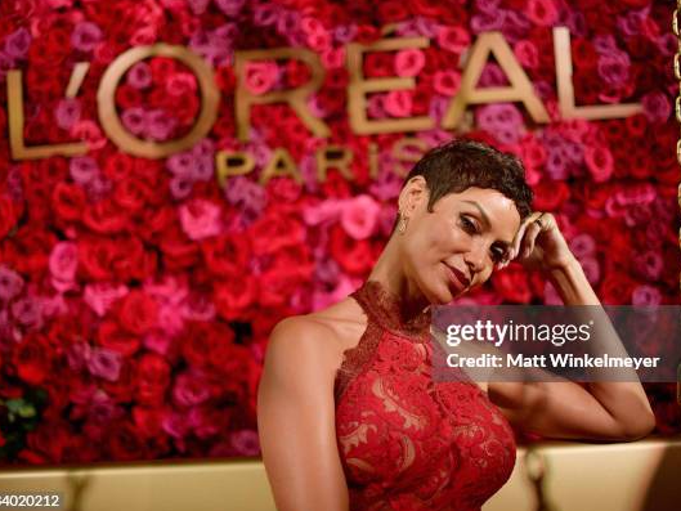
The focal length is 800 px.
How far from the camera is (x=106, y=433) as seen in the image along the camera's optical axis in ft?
7.28

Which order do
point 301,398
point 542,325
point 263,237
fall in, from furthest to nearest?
point 263,237, point 542,325, point 301,398

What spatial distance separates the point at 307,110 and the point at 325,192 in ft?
0.78

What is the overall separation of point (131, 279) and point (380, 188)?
0.76 m

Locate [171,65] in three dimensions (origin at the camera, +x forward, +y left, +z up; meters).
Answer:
(2.31, 0.48, 0.55)

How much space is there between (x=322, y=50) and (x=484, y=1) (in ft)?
1.58

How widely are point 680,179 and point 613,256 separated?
0.93ft

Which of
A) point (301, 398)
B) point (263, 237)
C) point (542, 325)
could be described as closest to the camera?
point (301, 398)

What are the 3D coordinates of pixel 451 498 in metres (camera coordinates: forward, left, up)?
(1.34, -0.18, -0.41)

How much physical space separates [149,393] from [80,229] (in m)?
0.51

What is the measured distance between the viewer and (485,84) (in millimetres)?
2253

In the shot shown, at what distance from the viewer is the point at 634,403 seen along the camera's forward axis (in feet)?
5.06

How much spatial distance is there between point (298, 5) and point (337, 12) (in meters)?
0.12

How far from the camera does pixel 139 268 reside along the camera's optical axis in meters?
2.24

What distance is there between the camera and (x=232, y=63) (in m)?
2.32

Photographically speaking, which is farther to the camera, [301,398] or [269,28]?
[269,28]

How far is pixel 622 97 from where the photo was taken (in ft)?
7.35

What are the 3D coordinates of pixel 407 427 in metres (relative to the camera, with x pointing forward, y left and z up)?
(1.30, -0.11, -0.28)

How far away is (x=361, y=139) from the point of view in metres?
2.26

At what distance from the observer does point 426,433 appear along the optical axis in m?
1.31

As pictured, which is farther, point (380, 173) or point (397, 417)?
point (380, 173)

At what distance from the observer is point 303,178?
2242mm

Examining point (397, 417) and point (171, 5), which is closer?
point (397, 417)
